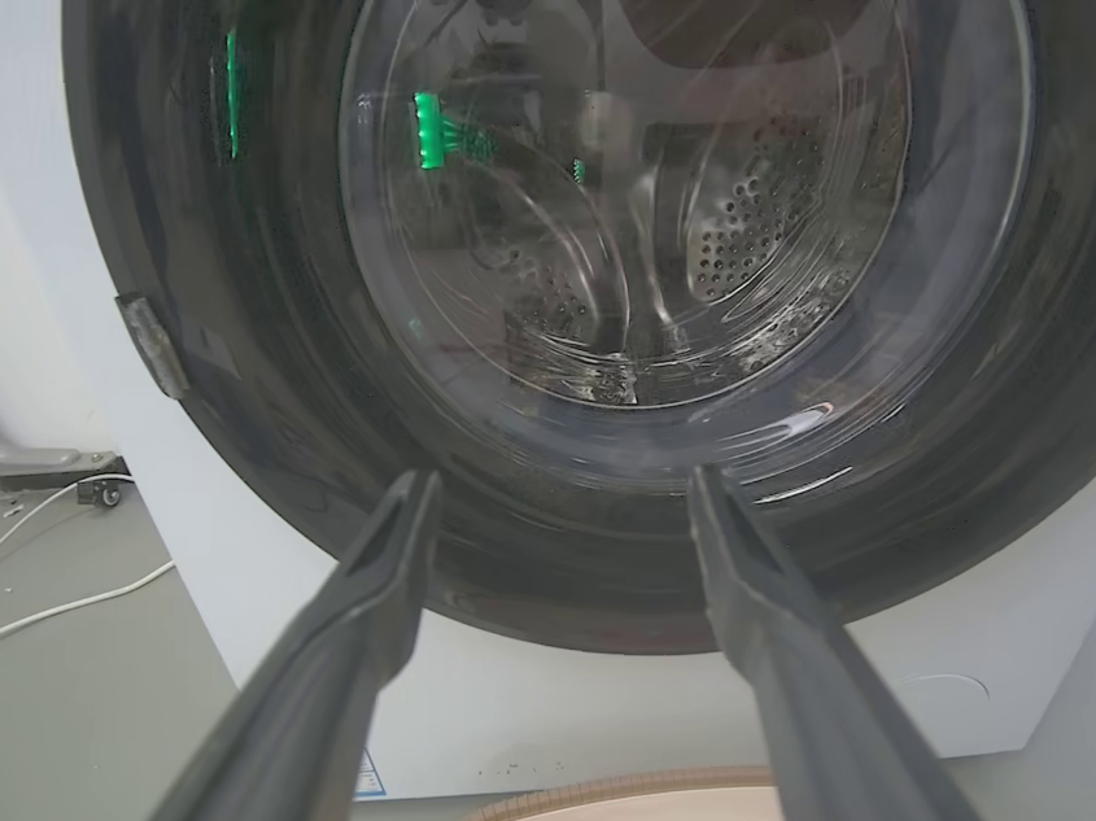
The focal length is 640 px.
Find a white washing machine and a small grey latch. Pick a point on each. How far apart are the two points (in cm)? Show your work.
White washing machine: at (583, 726), depth ≈ 46.7 cm
Small grey latch: at (152, 343), depth ≈ 26.9 cm
Offset across the image ≈ 31.2 cm
Depth offset = 46.7 − 26.9 = 19.8 cm
Total distance = √(offset across the image² + depth offset²) = √(31.2² + 19.8²) = 37.0 cm
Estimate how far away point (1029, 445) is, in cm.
31.0
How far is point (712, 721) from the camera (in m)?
0.469
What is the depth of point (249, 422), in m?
0.293
